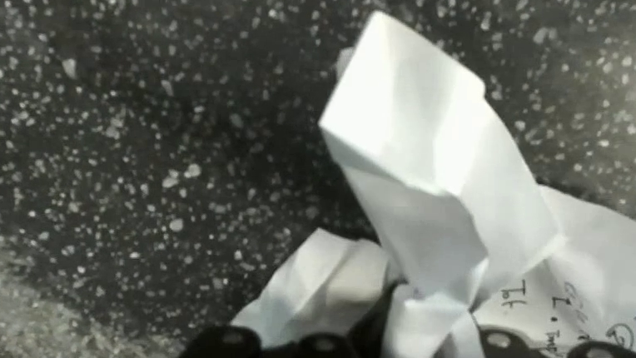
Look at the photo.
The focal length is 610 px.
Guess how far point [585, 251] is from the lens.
About 153 mm from the camera.
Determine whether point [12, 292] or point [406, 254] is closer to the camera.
Point [406, 254] is nearer.
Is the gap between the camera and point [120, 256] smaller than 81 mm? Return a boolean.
false
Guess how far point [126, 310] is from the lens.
Point [126, 310] sits about 180 mm away.
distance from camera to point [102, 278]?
Depth: 177 mm.
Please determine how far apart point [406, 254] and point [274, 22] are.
Estimated: 63 mm.
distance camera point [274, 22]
Approximately 148 mm.
